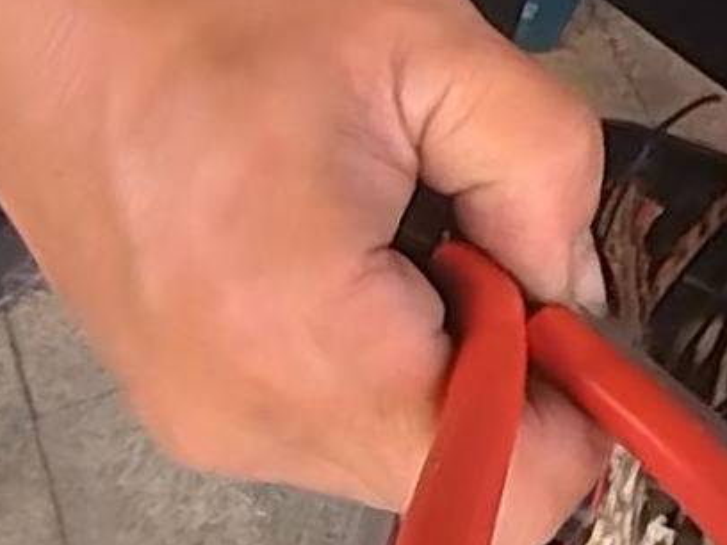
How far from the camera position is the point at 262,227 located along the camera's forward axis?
0.14 m

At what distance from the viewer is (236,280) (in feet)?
0.47

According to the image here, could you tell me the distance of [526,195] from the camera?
0.16 meters

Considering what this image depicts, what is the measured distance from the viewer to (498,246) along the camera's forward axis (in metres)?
0.16

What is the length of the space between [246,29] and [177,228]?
0.03 metres

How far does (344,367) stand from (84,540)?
0.46 meters

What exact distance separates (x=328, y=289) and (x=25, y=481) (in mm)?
470

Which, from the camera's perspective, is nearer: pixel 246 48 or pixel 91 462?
pixel 246 48

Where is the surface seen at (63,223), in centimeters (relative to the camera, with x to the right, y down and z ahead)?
(-4.4, -0.7, 15.9)

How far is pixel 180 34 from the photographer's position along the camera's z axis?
0.15 meters

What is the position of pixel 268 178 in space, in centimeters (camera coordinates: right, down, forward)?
(-1.2, -1.2, 14.5)

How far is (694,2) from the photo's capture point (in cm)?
40.3

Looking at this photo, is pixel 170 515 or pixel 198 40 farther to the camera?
pixel 170 515

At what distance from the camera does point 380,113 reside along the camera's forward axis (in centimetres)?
15.8

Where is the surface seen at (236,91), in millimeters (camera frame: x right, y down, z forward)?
(-17, -24, 148)

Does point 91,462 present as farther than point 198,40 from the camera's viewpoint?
Yes

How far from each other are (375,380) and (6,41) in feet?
0.24

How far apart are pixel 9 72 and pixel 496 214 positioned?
0.241 ft

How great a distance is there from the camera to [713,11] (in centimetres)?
40.3

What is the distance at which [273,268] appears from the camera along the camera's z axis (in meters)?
0.14

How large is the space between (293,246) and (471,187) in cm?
3.2
